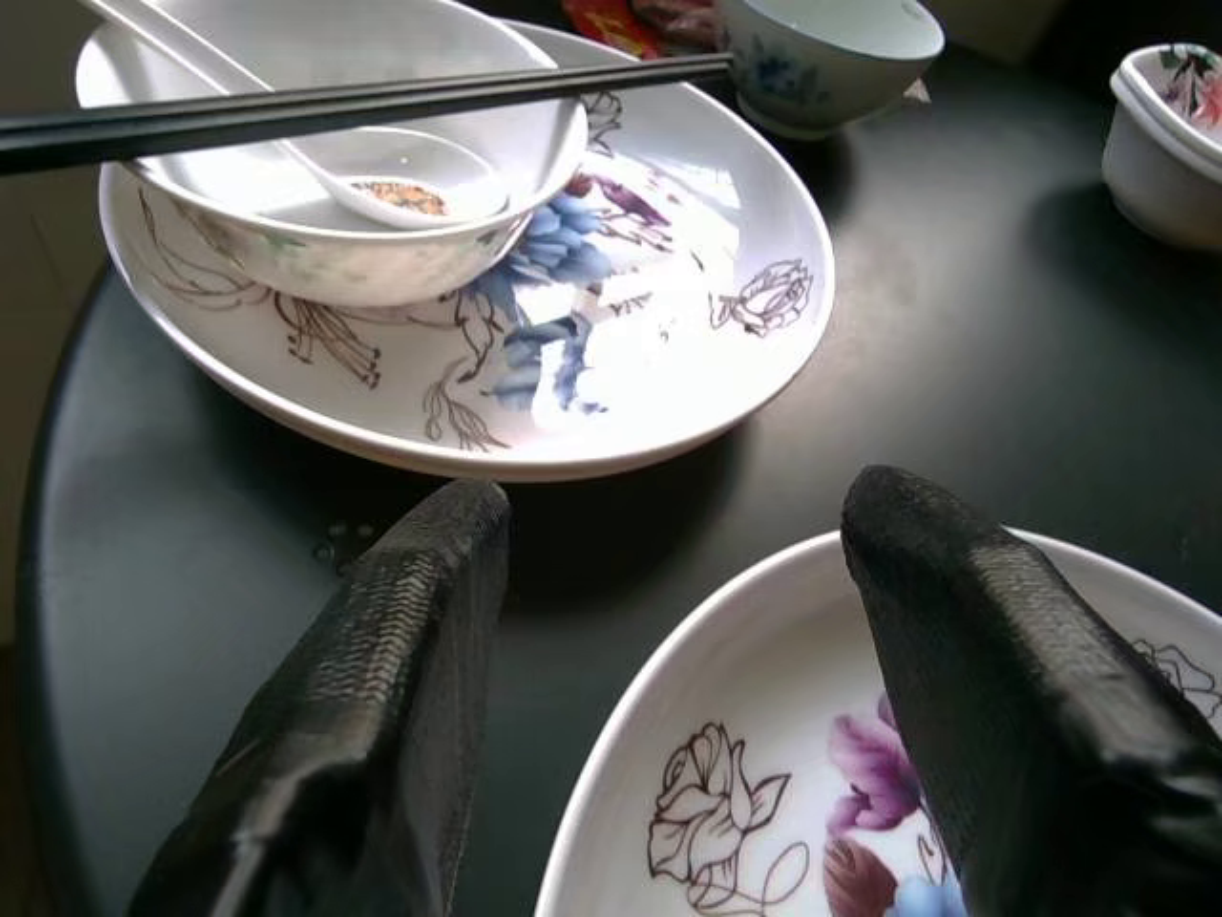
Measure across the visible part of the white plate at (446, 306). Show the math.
Actual span ≈ 18.5 cm
Opposite edges: (179, 345), (829, 252)
Span in pixels = √((829 - 179)² + (345 - 252)²) = 657 px
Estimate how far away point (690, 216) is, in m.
0.284
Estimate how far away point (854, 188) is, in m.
0.350
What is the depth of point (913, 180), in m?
0.368
